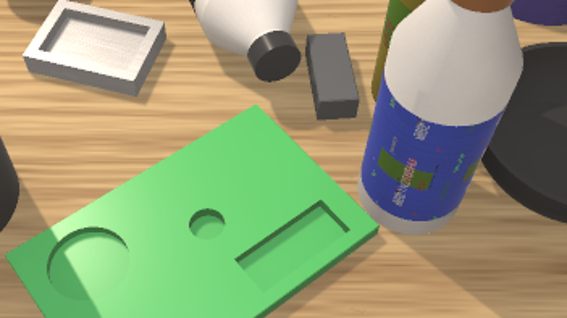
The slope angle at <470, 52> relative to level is 63 deg.
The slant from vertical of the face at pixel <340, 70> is 90 deg.
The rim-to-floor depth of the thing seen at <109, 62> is 0.8 centimeters.
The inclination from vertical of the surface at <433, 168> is 0 deg.
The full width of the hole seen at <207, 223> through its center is 2.0 centimeters.
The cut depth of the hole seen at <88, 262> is 0.6 centimeters.
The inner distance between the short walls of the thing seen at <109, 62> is 6.2 centimeters.
